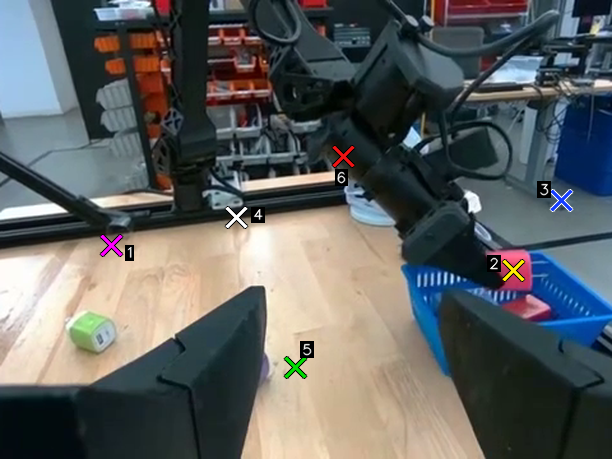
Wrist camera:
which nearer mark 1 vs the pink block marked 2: pink block marked 2
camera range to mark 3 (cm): 262.1
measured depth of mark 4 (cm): 68.7
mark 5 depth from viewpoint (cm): 37.7
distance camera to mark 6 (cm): 37.4
